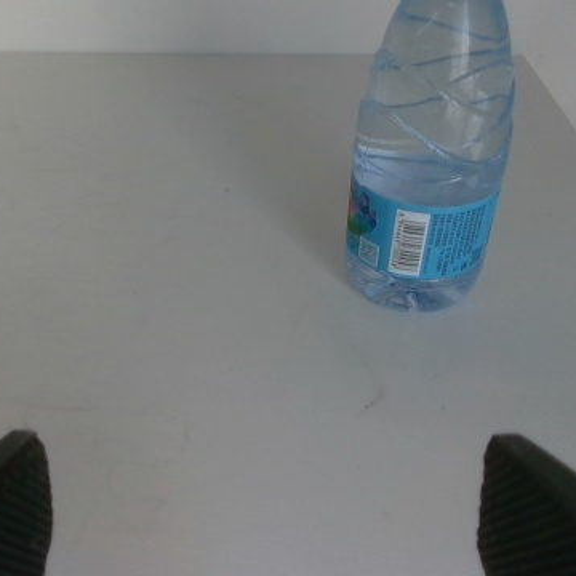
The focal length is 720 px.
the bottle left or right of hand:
right
